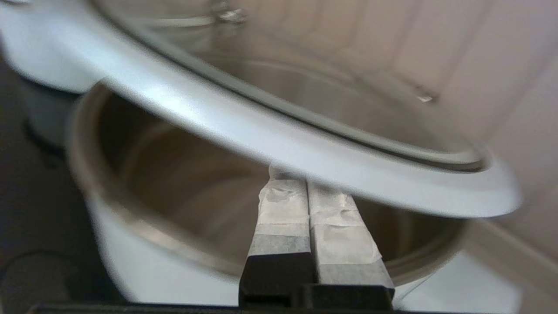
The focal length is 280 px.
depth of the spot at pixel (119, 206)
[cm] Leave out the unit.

13.7

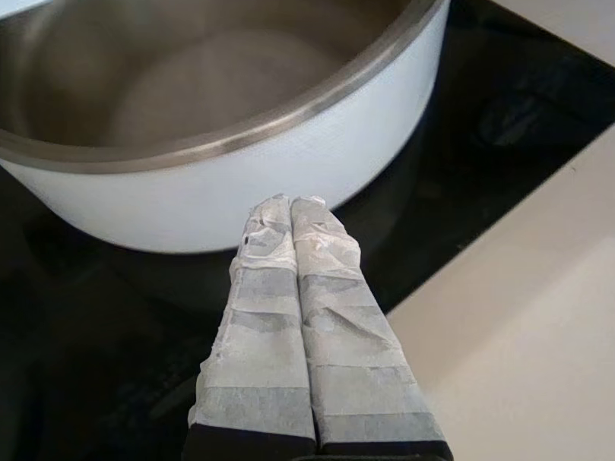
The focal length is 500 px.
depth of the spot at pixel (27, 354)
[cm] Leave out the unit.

27.8

